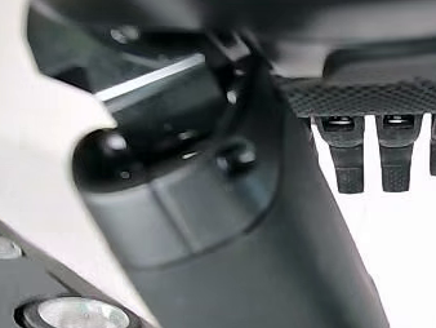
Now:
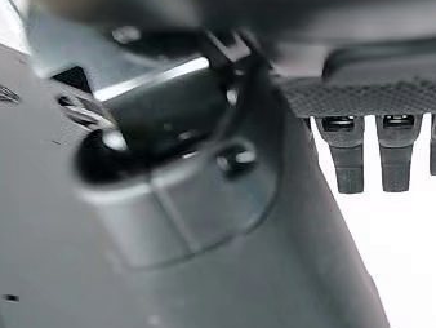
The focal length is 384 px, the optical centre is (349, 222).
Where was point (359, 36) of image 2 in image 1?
on the gripper
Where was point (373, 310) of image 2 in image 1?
on the gripper
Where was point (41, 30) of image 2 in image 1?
on the gripper
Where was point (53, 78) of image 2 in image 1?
on the gripper
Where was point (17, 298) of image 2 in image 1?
out of view
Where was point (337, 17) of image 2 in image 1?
on the gripper
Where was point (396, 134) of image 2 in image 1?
on the gripper
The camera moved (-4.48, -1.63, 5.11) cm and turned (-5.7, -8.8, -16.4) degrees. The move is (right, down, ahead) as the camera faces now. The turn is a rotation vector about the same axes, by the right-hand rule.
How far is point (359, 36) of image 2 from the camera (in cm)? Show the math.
Match in image 1: it moves with the camera, so can't triangulate
Depth by eye ≈ 6.0 cm
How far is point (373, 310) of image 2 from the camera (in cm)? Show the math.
Match in image 1: it moves with the camera, so can't triangulate
Depth by eye ≈ 8.8 cm
